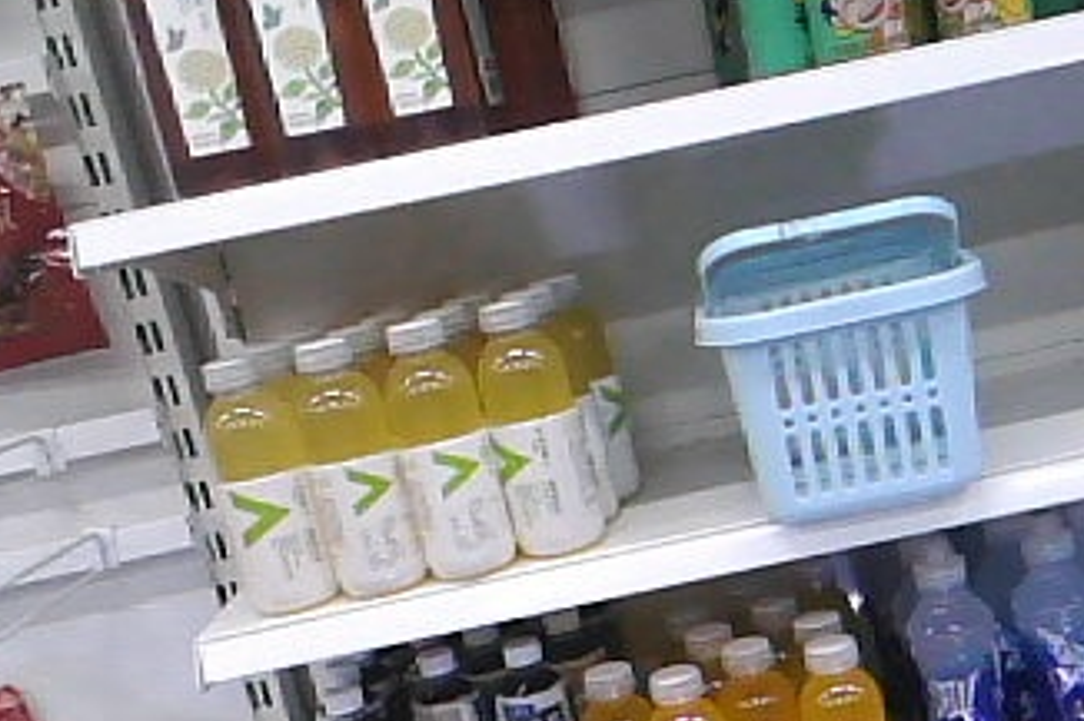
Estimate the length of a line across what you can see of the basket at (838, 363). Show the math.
Real size ≈ 16.1 cm
Endpoints: (732, 385), (970, 337)
Apparent size = √((970 - 732)² + (385 - 337)²) = 243 px
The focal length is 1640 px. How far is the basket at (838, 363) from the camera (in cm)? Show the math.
Depth = focal length × real size / apparent size = 1640 × 16.1 / 243 = 108.7 cm
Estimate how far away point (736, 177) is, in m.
1.437
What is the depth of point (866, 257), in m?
1.139
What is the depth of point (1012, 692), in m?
1.309
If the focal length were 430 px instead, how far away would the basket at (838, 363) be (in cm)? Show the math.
Depth = focal length × real size / apparent size = 430 × 16.1 / 243 = 28.5 cm
